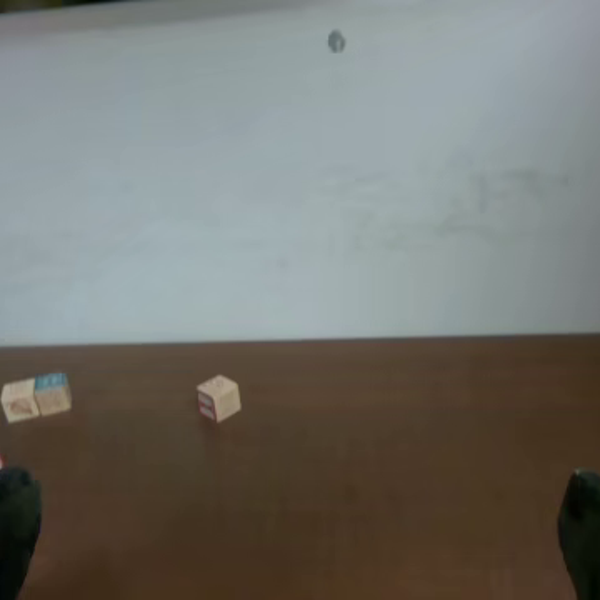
Taken left-right from the claw, the pale box located at [219, 392] is located 7.9cm to the left.
The pale box located at [219, 392] lies at roughly 52.9cm from the camera.
